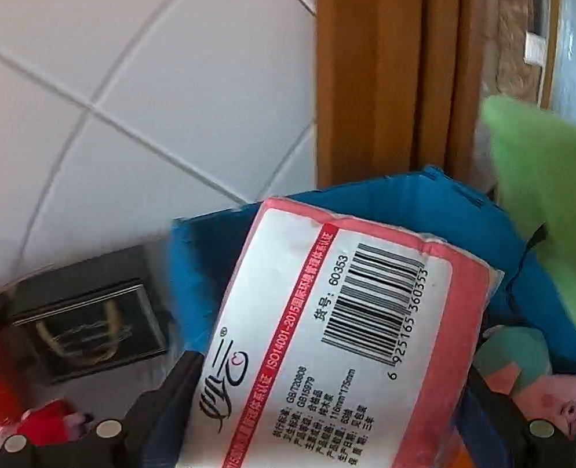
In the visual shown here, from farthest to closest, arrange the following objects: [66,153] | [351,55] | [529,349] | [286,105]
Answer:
[286,105]
[351,55]
[66,153]
[529,349]

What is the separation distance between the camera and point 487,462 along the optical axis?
6.2 centimetres

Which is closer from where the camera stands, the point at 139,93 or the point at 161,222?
the point at 139,93

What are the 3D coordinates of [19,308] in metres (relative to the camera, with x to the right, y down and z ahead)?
(-0.459, 0.114, 0.469)

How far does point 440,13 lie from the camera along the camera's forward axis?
62.0 cm

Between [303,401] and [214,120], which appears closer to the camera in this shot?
[303,401]

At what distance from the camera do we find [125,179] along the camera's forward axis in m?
0.60

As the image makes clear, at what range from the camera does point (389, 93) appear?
2.213ft

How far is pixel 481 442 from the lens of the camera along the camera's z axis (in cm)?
6.7

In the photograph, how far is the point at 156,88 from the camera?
0.56m

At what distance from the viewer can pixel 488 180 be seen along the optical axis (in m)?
0.93

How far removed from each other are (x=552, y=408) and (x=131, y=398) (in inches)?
23.89

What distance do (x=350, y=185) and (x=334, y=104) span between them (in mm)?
239

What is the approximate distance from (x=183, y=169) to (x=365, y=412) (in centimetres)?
64.2

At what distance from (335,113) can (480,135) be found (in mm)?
497

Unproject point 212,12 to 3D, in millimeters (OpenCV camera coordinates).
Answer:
(-143, -399, 545)

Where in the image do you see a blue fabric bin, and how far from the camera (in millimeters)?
[399, 199], 531 millimeters

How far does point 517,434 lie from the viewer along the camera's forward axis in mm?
58
